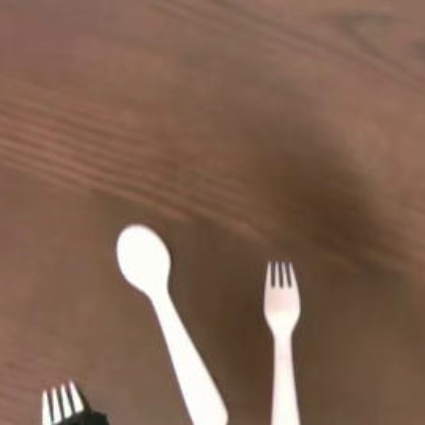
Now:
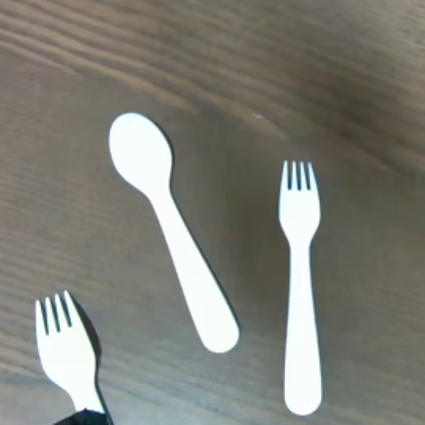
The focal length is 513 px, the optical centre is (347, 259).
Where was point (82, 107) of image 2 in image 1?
[94, 222]
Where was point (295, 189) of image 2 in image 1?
[277, 287]
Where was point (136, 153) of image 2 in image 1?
[140, 259]
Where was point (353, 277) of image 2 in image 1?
[331, 364]
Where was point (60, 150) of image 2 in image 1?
[73, 258]
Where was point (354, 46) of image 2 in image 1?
[327, 166]
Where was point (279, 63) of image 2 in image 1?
[263, 182]
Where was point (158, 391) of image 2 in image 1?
out of view
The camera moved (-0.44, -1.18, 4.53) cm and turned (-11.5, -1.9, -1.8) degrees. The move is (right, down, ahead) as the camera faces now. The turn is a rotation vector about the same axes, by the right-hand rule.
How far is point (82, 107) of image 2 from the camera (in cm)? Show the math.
Same point in image 1: (94, 222)
Lens distortion: small
With the camera's turn undone = (94, 222) rotated by (11.5, 1.9, 1.8) degrees = (109, 109)
Shift in x = 109 − 82 = 27 px
Pixels from centre = 109 − 347 = -238 px
Depth = (focal length × move right − pixels from centre × move ahead) / shift = (513 × (-0.44) − (-238) × 4.53) / 27 = (-225.72 − (-1078.14)) / 27 = 852.42 / 27 = 31.6 cm
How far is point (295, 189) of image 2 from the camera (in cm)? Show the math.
Same point in image 1: (277, 287)
Lens distortion: small
With the camera's turn undone = (277, 287) rotated by (11.5, 1.9, 1.8) degrees = (294, 182)
Shift in y = 182 − 189 = -7 px, too small to triangulate
Depth ≈ 33.1 cm
